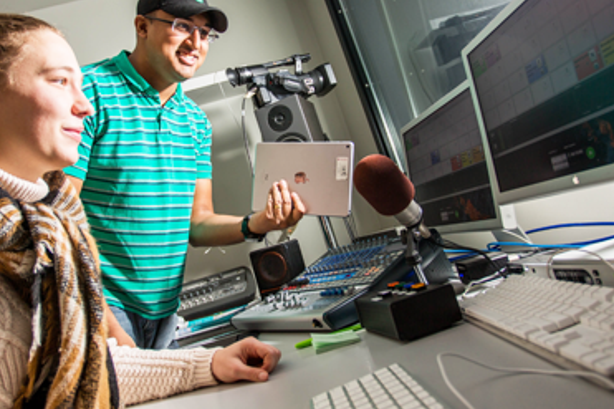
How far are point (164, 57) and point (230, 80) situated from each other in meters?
0.50

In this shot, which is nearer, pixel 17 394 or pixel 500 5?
pixel 17 394

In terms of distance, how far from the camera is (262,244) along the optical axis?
2.55 meters

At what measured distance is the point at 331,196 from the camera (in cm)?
143

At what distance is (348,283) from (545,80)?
0.59m

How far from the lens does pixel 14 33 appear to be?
86 centimetres

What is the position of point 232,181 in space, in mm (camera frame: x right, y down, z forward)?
(-409, -129, 2760)

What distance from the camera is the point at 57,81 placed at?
868mm

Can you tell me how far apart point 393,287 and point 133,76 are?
1.23 metres

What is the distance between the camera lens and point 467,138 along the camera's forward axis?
1.36 meters

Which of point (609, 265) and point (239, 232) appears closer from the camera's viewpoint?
point (609, 265)

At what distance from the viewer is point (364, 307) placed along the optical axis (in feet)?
3.24

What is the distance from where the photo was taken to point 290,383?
820 mm

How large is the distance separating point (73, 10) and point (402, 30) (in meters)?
1.86

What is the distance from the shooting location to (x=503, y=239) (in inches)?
59.4

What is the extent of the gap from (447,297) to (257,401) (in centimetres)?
35

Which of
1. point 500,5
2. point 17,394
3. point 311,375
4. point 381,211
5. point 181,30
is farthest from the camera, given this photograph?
point 181,30

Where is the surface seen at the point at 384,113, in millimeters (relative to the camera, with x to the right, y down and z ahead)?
(362, -436, 2453)

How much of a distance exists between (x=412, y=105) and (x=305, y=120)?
46cm

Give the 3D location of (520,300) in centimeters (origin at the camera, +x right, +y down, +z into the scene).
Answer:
(31, 14, 81)

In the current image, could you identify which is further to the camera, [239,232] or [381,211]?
[239,232]

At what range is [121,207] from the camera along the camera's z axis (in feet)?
5.44

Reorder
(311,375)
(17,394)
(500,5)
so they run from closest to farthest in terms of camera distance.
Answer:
(17,394)
(311,375)
(500,5)
